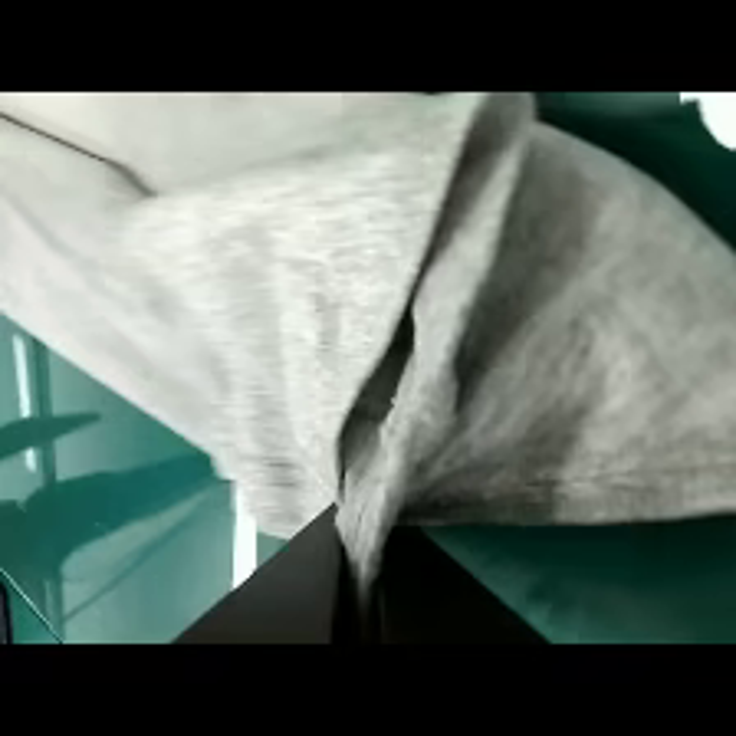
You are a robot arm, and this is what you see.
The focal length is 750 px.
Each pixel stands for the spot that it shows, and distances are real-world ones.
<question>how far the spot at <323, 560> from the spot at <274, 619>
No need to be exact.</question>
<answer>The segment joining the spot at <323, 560> and the spot at <274, 619> has a length of 0.03 metres.</answer>
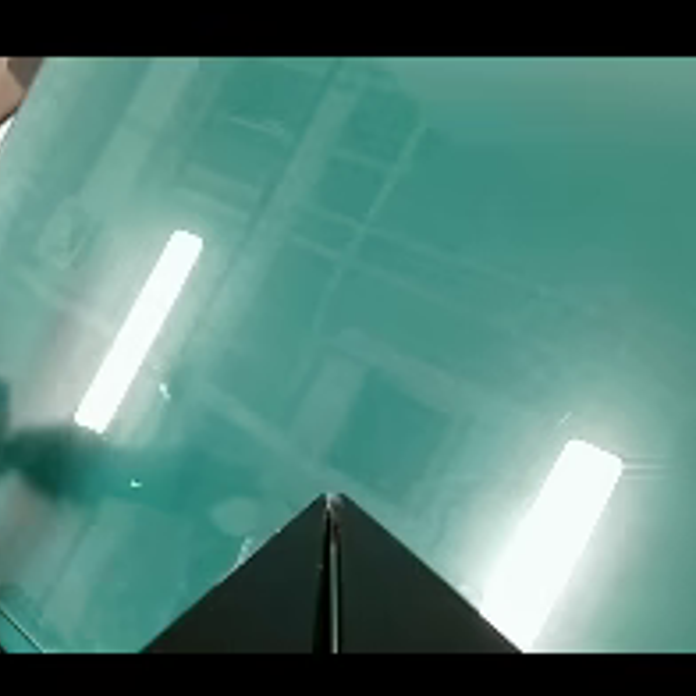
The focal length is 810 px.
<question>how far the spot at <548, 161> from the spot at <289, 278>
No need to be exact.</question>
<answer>The segment joining the spot at <548, 161> and the spot at <289, 278> has a length of 0.19 metres.</answer>
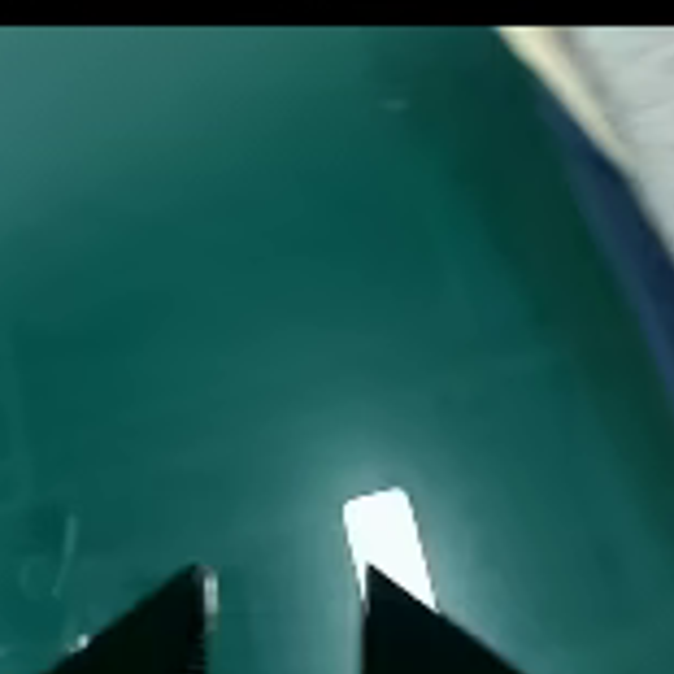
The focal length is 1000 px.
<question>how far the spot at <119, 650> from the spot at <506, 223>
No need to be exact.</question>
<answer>The segment joining the spot at <119, 650> and the spot at <506, 223> has a length of 0.33 metres.</answer>
